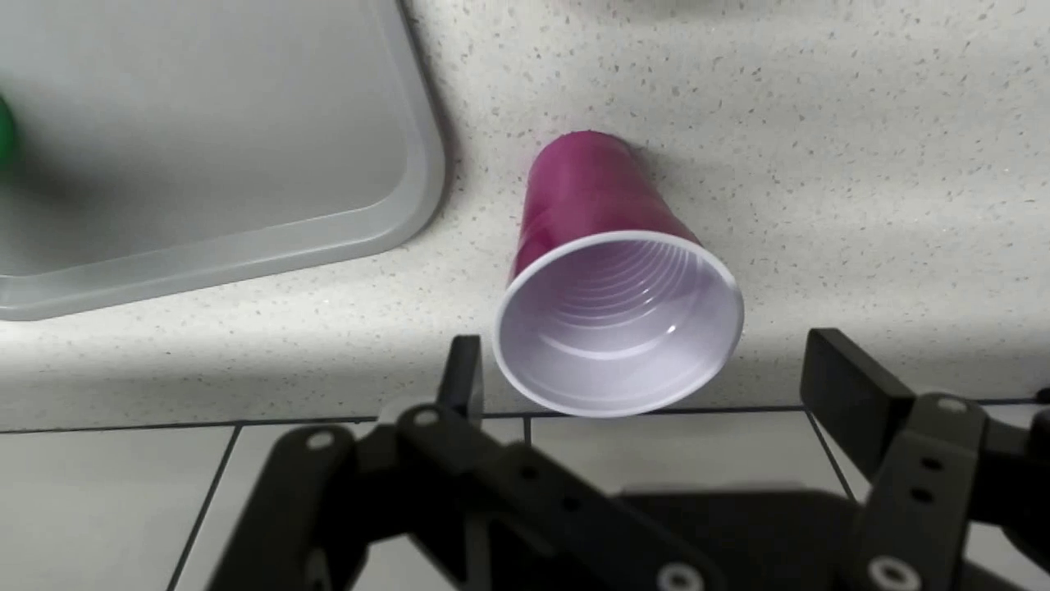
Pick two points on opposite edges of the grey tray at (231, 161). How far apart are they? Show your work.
Physical size ≈ 20.7 cm
Edges: (20, 159), (445, 159)
Apparent size = 445 - 20 = 425 px
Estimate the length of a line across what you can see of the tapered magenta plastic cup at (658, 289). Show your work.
Physical size ≈ 8.4 cm
Edges: (515, 257), (743, 309)
Apparent size = √((743 - 515)² + (309 - 257)²) = 234 px
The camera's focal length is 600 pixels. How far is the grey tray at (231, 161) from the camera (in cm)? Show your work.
Distance from the camera = focal length · physical size / apparent size = 600 · 20.7 / 425 = 29.2 cm
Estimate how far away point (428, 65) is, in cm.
27.3
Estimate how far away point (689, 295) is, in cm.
25.0
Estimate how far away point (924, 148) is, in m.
0.31
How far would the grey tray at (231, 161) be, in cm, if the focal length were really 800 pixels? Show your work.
Distance from the camera = focal length · physical size / apparent size = 800 · 20.7 / 425 = 39.0 cm
